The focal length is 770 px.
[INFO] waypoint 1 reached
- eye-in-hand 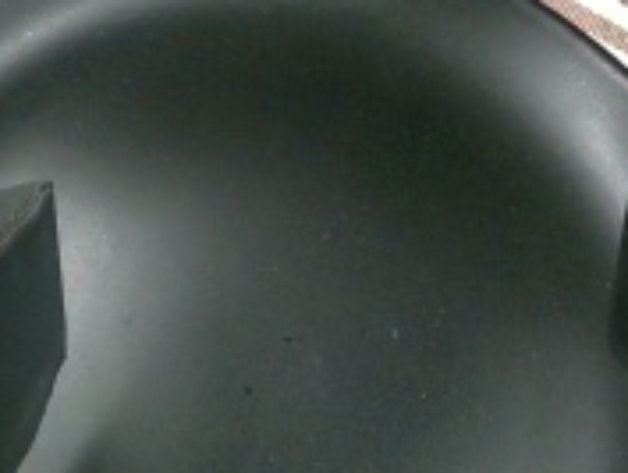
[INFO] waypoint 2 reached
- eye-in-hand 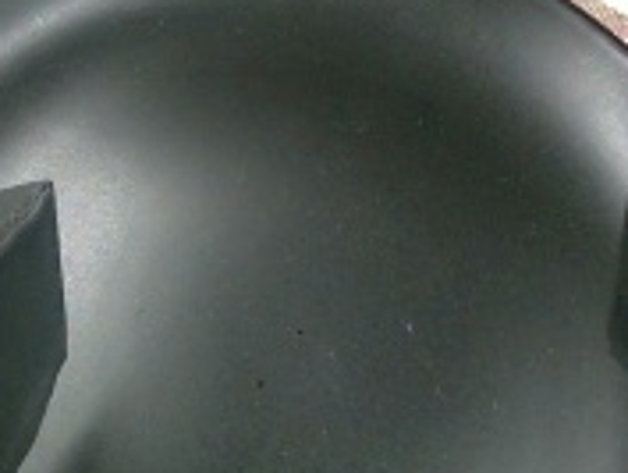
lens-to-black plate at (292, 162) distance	17.5 cm
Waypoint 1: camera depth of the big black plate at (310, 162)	18.1 cm
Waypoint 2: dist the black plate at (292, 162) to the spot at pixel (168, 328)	4.8 cm
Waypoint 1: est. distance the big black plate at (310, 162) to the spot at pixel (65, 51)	6.2 cm
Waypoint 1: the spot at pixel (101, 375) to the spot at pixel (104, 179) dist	4.3 cm
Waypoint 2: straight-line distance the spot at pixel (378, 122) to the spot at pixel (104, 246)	7.2 cm
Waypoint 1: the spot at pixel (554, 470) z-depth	16.2 cm
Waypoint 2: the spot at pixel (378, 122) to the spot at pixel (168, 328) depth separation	3.4 cm
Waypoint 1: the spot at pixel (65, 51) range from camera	17.0 cm
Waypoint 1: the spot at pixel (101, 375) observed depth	14.8 cm
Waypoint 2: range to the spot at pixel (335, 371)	15.7 cm
